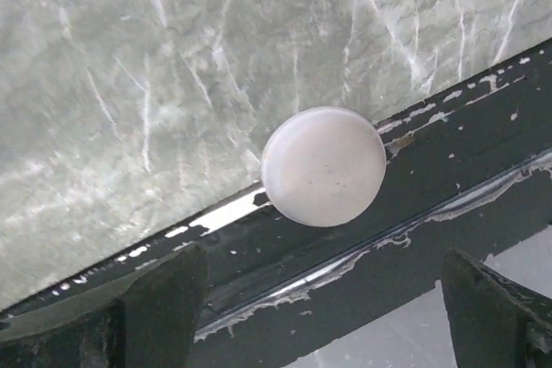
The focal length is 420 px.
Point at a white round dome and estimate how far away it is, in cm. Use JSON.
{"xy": [324, 158], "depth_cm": 20.0}
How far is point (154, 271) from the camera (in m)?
0.113
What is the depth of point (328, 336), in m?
0.266
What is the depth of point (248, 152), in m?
0.207
